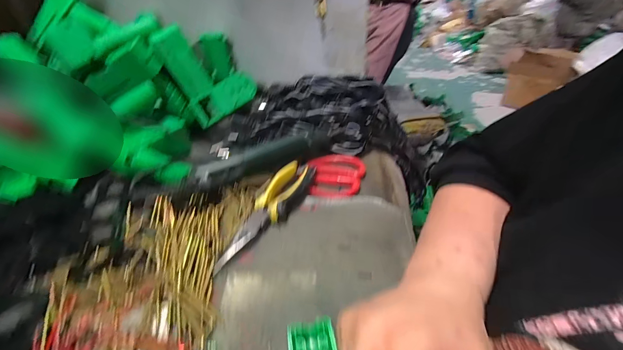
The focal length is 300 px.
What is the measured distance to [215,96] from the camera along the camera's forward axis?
1.718ft

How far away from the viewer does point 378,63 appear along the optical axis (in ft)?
4.33

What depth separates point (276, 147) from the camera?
1.406ft

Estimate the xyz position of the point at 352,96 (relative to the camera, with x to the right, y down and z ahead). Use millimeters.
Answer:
(81, -154, 583)

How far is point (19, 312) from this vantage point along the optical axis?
0.894 ft

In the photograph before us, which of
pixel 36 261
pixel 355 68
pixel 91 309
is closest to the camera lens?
pixel 91 309

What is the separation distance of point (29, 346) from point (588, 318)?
0.39 meters

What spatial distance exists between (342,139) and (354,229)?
20.4 cm

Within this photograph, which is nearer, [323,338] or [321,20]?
[323,338]

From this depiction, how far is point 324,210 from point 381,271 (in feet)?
0.34

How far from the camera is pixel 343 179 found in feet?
1.37

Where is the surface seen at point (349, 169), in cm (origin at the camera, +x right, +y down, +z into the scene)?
(5.5, -0.8, 44.0)

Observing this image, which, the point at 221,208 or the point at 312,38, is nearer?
the point at 221,208

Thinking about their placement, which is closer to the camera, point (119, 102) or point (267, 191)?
point (267, 191)

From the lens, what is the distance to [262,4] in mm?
582

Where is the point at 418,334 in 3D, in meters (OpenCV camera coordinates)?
(0.051, 0.077, 0.143)

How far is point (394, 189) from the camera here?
16.44 inches

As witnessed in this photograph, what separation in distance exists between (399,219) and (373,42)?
114.5cm

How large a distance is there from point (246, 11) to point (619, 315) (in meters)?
0.65

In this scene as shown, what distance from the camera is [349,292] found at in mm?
278

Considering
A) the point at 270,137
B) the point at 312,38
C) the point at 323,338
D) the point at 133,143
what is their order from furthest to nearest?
the point at 312,38
the point at 270,137
the point at 133,143
the point at 323,338

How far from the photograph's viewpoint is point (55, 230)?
1.205 feet

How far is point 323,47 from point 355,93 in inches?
4.86
